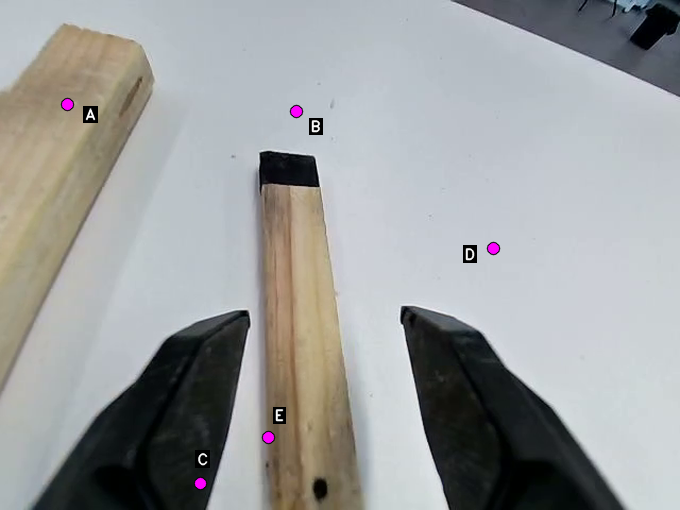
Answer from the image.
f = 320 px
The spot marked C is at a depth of 7.0 cm.
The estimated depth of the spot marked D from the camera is 17.6 cm.
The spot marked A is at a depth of 13.1 cm.
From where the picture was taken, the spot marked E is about 11.1 cm away.
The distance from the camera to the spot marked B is 19.1 cm.
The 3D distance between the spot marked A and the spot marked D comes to 20.9 cm.
